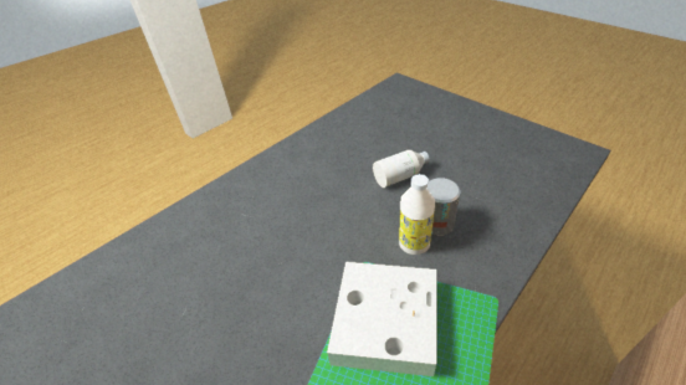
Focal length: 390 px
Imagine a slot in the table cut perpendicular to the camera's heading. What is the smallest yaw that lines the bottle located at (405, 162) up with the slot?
about 26°
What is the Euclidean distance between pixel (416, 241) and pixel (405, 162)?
about 9.2 in
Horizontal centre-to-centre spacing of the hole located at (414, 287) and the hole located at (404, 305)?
about 1.6 in
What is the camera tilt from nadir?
about 47°
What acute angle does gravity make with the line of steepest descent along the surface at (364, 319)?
about 90°
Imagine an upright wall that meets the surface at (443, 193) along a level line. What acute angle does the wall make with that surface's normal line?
about 1°
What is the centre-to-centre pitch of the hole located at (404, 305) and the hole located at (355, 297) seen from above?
about 3.4 in
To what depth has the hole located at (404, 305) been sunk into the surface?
about 0.3 in
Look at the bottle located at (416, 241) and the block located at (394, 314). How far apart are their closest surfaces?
about 2.7 in
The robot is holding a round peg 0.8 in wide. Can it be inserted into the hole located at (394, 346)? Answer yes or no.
yes
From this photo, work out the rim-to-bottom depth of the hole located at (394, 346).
about 1.6 in
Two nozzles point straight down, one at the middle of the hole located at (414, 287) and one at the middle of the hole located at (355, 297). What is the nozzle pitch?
about 4.2 in
